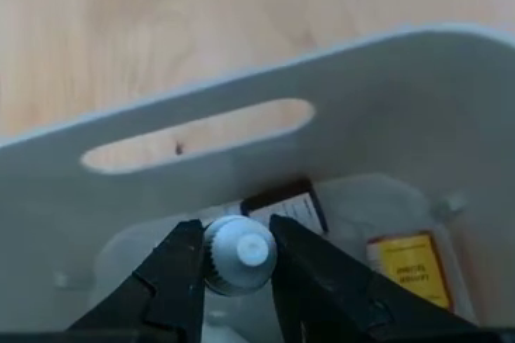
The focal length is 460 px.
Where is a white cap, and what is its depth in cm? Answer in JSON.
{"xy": [240, 246], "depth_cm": 8.9}
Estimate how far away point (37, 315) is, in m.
0.128
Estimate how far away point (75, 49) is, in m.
0.197
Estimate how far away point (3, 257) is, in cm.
11.8
